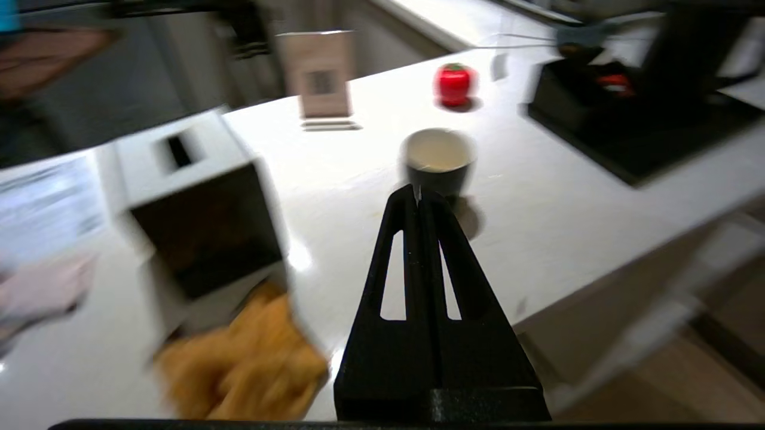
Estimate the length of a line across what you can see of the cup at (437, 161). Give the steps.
True size ≈ 9.0 cm
Edges: (403, 149), (467, 172)
Size in the image = √((467 - 403)² + (172 - 149)²) = 68 px
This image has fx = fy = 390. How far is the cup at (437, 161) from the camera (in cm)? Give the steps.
Distance from the camera = focal length · true size / size in the image = 390 · 9.0 / 68 = 51.6 cm
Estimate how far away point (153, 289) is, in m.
0.451
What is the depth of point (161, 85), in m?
1.692
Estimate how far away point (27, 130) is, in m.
1.169
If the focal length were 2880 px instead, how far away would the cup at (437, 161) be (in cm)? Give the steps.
Distance from the camera = focal length · true size / size in the image = 2880 · 9.0 / 68 = 381.2 cm
